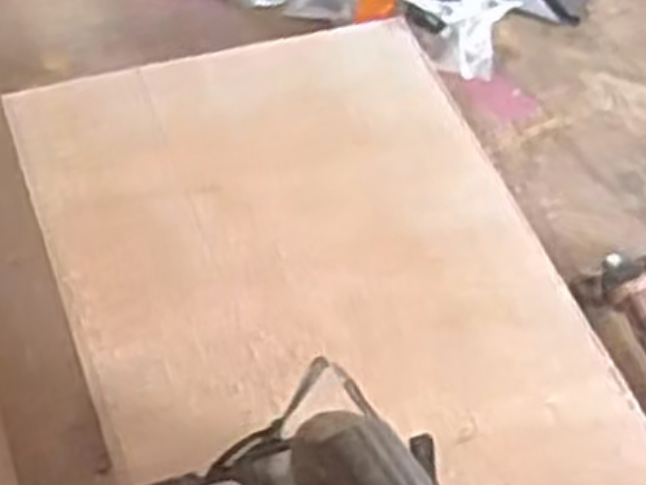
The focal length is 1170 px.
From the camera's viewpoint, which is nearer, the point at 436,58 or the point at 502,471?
the point at 502,471

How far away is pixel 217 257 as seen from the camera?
2.493 feet

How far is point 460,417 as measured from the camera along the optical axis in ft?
2.274

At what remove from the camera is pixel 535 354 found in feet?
2.416

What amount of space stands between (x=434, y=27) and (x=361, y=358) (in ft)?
1.098

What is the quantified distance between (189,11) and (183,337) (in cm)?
33.9

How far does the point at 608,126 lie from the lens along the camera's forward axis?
92.9 cm

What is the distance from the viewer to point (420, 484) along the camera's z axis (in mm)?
476

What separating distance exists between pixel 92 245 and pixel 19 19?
280 mm

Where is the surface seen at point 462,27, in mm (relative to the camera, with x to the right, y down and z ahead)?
(111, -172, 949)

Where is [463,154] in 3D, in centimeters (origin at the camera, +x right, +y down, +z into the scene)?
(9.8, -6.2, 83.3)

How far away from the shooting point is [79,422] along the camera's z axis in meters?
0.668

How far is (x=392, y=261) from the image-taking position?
76.0cm

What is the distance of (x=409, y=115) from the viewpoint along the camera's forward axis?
0.845m

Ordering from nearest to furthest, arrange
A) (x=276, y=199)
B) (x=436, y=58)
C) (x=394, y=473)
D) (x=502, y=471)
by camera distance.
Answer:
(x=394, y=473), (x=502, y=471), (x=276, y=199), (x=436, y=58)

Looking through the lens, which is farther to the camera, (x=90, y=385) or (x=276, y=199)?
(x=276, y=199)

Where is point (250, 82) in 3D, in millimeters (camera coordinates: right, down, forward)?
(-54, -117, 853)

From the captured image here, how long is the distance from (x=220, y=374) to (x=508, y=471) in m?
0.179

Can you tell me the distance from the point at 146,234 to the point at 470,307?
21.5 cm

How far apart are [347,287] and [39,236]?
0.663ft

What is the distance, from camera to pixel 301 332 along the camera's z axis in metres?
0.730

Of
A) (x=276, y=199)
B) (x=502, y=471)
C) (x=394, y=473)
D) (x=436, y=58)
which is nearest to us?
(x=394, y=473)
